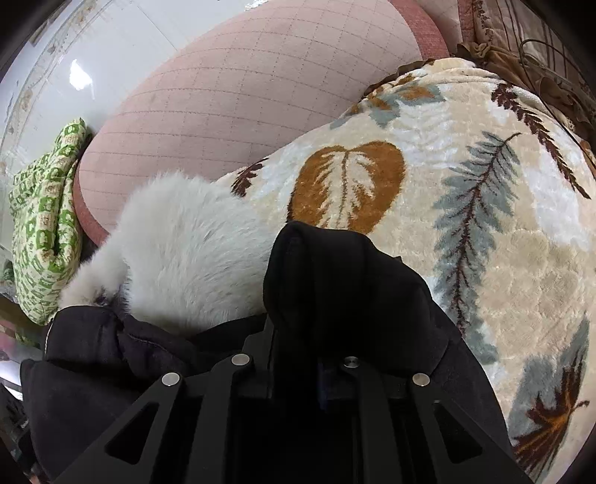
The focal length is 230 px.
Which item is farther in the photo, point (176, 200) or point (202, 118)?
point (202, 118)

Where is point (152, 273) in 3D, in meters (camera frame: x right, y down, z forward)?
(-0.090, 0.011, 0.126)

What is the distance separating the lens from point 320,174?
0.713ft

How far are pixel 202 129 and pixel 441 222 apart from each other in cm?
29.6

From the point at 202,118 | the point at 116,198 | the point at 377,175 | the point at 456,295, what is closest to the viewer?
the point at 456,295

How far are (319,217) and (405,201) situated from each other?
7.5 cm

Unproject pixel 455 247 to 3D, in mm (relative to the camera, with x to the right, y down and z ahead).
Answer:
(115, -6, 134)

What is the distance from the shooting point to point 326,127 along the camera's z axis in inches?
10.57

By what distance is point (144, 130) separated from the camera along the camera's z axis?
242mm

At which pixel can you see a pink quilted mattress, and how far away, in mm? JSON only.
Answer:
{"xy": [242, 82], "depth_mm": 227}

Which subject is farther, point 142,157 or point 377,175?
point 142,157

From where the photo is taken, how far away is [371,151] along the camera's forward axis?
0.203m

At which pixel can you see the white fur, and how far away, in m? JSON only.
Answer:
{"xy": [186, 253], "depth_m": 0.127}

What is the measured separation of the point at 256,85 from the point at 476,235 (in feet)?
0.961

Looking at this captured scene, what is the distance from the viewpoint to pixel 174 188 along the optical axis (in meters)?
0.144

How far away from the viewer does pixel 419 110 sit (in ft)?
0.671

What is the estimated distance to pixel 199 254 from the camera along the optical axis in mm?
129

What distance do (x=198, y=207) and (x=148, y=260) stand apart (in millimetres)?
50

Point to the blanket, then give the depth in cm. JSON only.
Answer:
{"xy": [484, 223], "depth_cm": 12.4}

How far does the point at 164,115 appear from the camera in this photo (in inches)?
9.29
